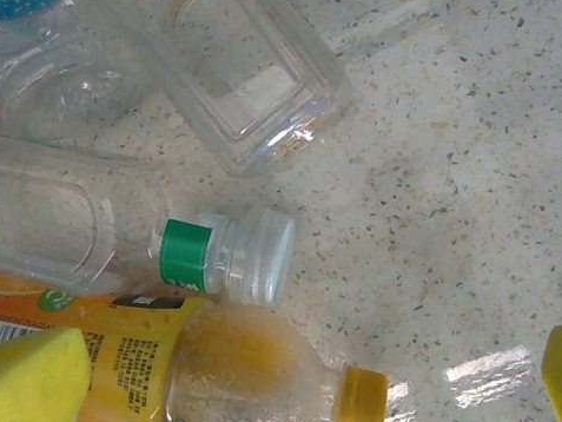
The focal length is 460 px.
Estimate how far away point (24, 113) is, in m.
0.185
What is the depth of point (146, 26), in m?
0.172
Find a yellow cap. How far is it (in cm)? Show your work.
Position in the image: (361, 409)
Endpoints: (338, 406), (384, 414)
Span in pixels = √((384 − 338)² + (414 − 406)²) = 47 px
Real span ≈ 1.8 cm
Depth = focal length × real span / span in pixels = 460 × 1.8 / 47 = 17.6 cm
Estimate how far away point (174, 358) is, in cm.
17.1
